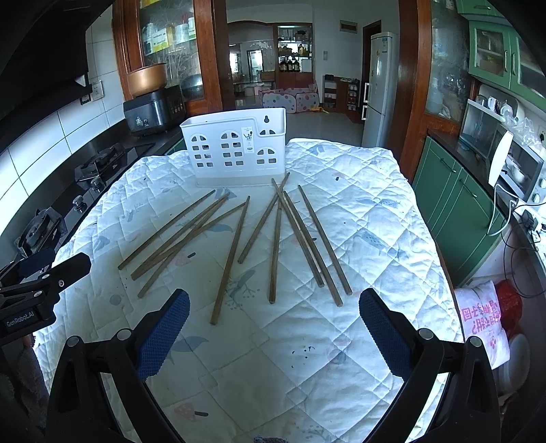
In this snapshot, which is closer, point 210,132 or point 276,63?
point 210,132

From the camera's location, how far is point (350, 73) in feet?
10.11

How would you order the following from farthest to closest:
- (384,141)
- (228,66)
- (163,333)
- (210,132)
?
(384,141)
(228,66)
(210,132)
(163,333)

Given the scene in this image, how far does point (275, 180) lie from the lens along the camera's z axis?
412 millimetres

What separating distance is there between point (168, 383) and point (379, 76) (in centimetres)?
231.5

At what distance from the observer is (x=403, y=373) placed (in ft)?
0.17

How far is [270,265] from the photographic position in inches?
11.06

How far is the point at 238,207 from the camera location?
0.37 m

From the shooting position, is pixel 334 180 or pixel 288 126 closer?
pixel 334 180

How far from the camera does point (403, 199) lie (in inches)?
14.16

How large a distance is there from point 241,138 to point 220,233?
17.2 centimetres

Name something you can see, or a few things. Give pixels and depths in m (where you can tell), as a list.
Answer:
- quilted cloth (358,341): 0.198 m
- toaster oven (522,170)

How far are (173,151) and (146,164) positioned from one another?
299mm

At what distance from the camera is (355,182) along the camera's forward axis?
0.41 meters

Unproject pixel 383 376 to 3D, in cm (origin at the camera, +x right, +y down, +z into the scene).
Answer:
(12.0, 15.6, 16.3)

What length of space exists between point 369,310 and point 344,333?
143 mm

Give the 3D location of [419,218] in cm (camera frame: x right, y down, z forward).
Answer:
(28.0, -2.5, 32.6)

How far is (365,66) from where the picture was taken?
2821 millimetres
